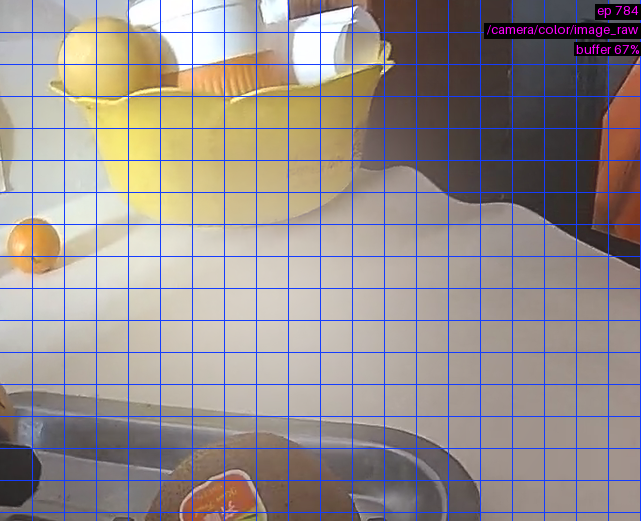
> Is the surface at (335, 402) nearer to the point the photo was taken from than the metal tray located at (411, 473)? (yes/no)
No.
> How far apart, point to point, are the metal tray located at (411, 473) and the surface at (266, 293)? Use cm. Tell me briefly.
Around 16.1 cm, point to point.
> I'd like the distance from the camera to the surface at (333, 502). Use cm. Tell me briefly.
Somewhere near 12.0 cm.
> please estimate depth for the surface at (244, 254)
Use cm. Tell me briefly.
Approximately 37.8 cm.
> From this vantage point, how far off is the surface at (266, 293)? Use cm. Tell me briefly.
That's 33.7 cm.
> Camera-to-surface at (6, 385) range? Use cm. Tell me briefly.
The surface at (6, 385) sits about 26.9 cm away.
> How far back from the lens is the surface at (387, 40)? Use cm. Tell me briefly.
Around 48.7 cm.
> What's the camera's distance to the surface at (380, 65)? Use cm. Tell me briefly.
The camera is 37.5 cm from the surface at (380, 65).
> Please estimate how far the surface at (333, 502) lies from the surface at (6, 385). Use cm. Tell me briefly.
It comes to 20.8 cm.
